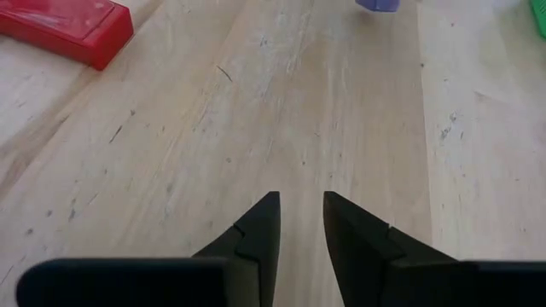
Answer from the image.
Q: Under 90mm from the camera, the spot at pixel (174, 33)?
A: No
Q: depth check: the spot at pixel (249, 95) vs the spot at pixel (343, 265), which is farther
A: The spot at pixel (249, 95)
Q: Which is closest to the camera between the spot at pixel (449, 147) and the spot at pixel (124, 118)?
A: The spot at pixel (124, 118)
Q: Which has the larger depth value, the spot at pixel (245, 109) or the spot at pixel (139, 234)?
A: The spot at pixel (245, 109)
